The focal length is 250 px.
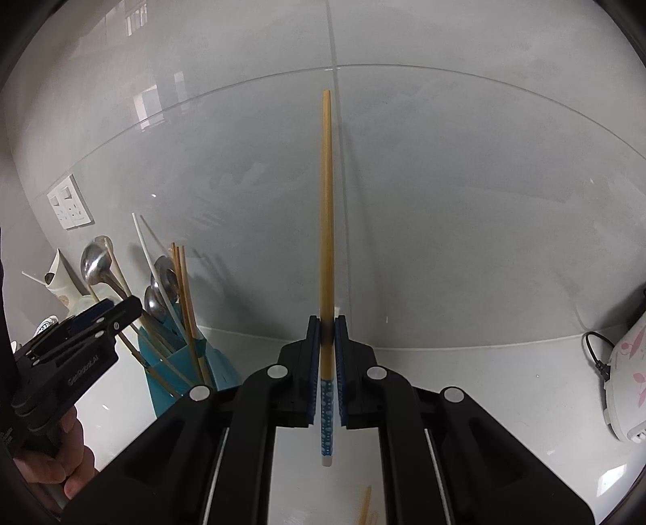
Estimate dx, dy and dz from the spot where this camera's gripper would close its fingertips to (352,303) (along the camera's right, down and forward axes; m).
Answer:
(0.025, 0.009, 0.150)

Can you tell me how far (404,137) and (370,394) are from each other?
0.154m

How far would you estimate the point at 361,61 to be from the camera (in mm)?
116

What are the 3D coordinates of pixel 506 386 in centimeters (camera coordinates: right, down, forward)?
(25.9, 18.0, 26.1)

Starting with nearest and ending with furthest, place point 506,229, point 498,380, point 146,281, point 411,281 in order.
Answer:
point 506,229
point 411,281
point 498,380
point 146,281

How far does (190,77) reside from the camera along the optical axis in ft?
0.418

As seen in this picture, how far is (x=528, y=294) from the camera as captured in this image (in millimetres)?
227

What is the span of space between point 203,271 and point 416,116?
0.917ft

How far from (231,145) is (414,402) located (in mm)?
198

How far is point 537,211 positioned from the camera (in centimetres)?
15.9

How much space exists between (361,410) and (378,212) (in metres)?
0.158

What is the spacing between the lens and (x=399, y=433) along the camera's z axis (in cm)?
4.9

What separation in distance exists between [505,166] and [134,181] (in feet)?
1.145

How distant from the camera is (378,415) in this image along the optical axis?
6.4cm

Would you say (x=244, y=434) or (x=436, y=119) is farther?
(x=436, y=119)

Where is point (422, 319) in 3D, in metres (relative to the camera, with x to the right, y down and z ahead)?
(0.114, 0.068, 0.283)

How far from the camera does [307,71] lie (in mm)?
125

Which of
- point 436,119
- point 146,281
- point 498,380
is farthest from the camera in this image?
point 146,281

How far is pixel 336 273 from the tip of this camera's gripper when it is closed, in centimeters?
12.2

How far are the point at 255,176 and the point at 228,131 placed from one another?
0.044 m

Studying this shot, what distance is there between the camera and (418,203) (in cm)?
18.2

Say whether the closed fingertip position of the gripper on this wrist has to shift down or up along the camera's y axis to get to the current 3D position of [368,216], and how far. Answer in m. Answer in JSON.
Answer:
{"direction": "up", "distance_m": 0.075}

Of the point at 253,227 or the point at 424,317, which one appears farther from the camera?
the point at 424,317

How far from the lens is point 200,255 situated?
0.859 feet

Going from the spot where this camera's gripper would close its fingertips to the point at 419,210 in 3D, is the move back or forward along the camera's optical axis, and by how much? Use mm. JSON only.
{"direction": "forward", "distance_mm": 57}

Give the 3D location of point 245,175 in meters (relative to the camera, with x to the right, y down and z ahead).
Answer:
(-0.068, -0.071, 0.186)

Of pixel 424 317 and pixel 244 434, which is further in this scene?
pixel 424 317
